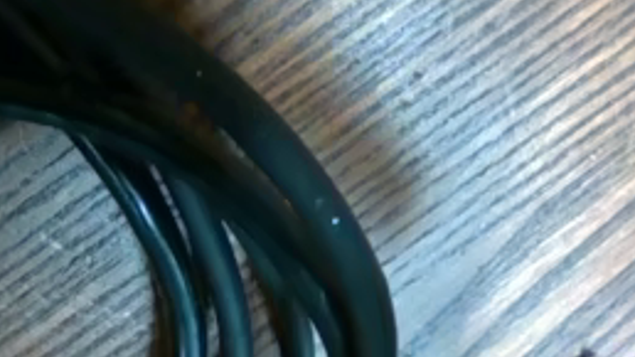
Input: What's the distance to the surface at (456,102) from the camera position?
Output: 0.103 metres
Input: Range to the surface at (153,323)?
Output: 0.104 metres
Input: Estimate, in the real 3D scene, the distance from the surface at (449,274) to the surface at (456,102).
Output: 0.029 metres
